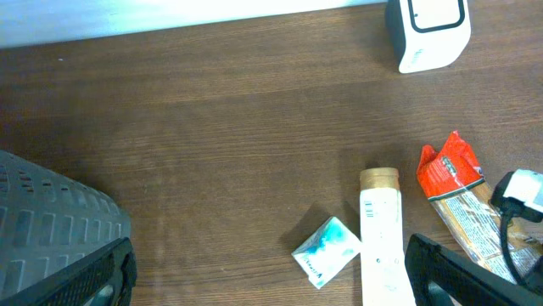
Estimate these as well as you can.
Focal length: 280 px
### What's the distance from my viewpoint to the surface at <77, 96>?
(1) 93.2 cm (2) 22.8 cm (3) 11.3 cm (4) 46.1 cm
4

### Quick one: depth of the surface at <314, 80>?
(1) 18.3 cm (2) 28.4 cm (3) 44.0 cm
3

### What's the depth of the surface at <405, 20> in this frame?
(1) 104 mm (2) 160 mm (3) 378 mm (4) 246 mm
3

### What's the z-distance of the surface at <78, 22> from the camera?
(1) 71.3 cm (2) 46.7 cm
2

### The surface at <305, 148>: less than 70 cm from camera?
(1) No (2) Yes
2

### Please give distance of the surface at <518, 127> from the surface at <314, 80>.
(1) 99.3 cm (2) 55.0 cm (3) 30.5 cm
3

